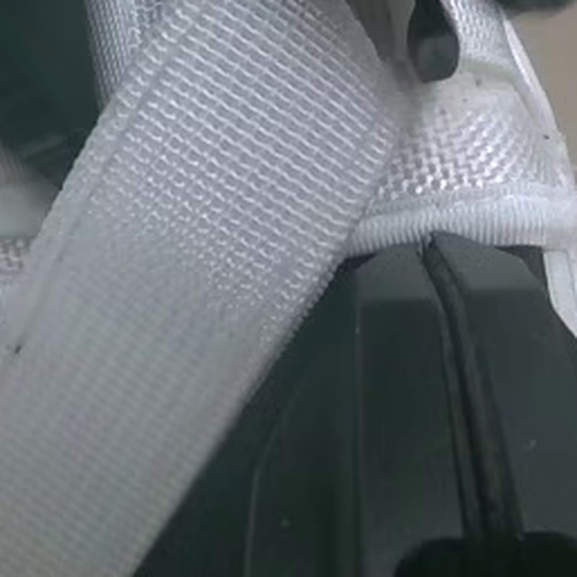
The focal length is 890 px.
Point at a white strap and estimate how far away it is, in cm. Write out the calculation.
Position in the image: (212, 200)
Edges: (17, 293), (231, 421)
Size in the image = √((231 − 17)² + (421 − 293)²) = 249 px
Actual size ≈ 2.2 cm
Depth = focal length × actual size / size in the image = 890 × 2.2 / 249 = 7.9 cm
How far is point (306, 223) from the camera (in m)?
0.080
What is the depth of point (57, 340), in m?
0.075
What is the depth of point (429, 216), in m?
0.093
